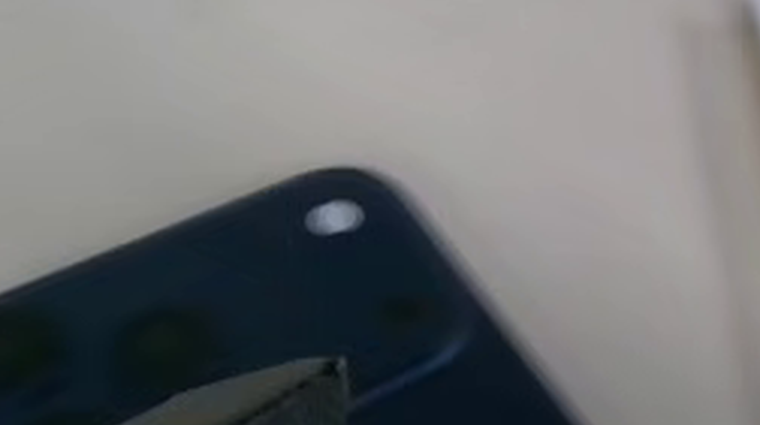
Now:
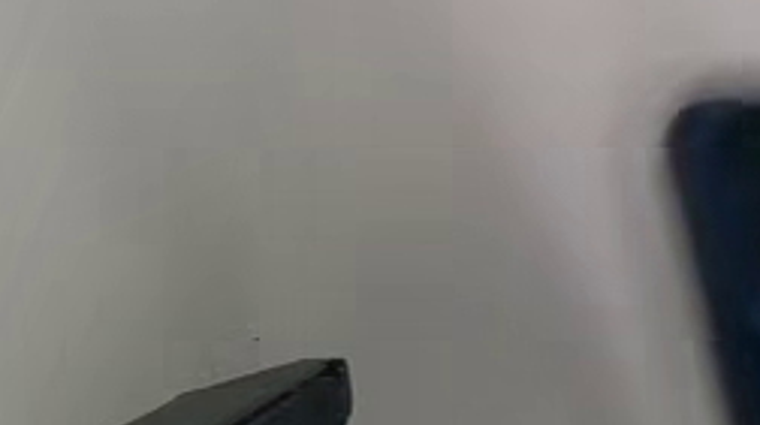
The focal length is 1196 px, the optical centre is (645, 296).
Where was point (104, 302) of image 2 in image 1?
out of view
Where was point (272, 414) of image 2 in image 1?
on the gripper
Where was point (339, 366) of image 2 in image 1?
on the gripper
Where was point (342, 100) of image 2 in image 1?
out of view
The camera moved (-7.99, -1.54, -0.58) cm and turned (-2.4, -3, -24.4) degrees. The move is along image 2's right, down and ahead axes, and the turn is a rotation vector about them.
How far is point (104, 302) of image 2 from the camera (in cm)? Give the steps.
Match in image 1: out of view, so can't triangulate
Depth: about 14.7 cm
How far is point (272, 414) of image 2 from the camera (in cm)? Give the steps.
Match in image 1: it moves with the camera, so can't triangulate
Depth: about 8.3 cm
